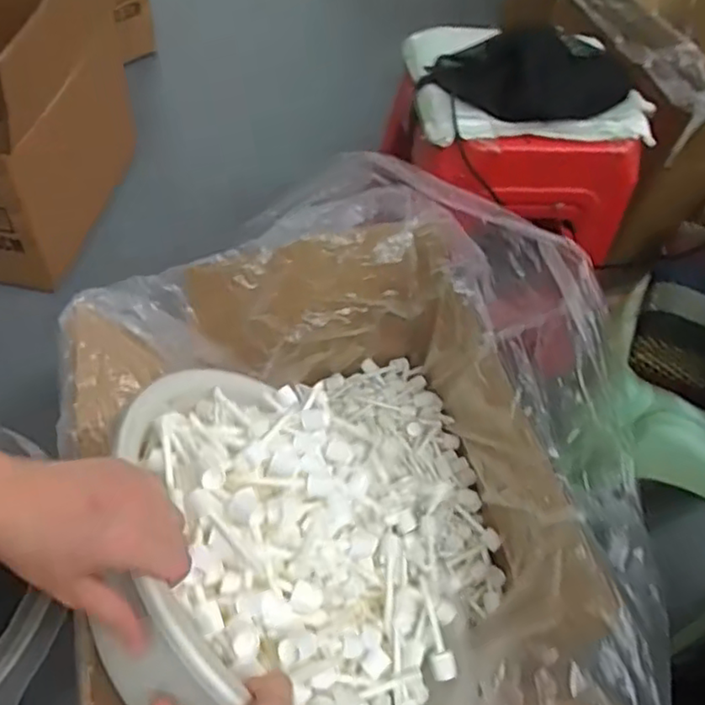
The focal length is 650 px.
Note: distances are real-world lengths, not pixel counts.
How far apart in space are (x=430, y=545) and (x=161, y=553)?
301mm

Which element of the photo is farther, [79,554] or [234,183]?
[234,183]

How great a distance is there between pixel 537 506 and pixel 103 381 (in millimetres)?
414

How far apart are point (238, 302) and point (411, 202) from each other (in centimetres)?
23.3

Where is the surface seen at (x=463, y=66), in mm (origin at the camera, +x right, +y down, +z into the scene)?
(144, -370, 839)

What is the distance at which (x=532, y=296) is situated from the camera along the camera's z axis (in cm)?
70.4

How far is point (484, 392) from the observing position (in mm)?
638

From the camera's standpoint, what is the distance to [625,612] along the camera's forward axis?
486mm

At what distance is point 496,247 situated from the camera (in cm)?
72.0

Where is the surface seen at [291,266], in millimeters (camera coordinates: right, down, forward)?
(-63, -90, 673)

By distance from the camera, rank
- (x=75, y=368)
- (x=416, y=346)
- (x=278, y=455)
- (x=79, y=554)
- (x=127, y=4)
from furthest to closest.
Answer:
(x=127, y=4) → (x=416, y=346) → (x=75, y=368) → (x=278, y=455) → (x=79, y=554)

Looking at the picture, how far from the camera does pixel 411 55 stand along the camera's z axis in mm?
930

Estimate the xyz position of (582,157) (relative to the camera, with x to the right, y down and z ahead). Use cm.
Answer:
(29.5, -24.9, 82.9)

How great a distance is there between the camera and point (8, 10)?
1197mm

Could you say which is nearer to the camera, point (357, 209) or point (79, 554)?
point (79, 554)

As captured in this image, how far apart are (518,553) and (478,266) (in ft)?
0.975

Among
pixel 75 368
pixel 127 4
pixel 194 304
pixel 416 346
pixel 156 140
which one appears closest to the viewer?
pixel 75 368

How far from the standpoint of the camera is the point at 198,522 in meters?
0.444

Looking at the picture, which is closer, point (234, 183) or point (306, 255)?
point (306, 255)

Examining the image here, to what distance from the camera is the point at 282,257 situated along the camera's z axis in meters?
0.649

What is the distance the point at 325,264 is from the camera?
0.682 meters

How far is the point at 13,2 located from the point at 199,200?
0.609 m

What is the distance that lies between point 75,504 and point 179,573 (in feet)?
0.248
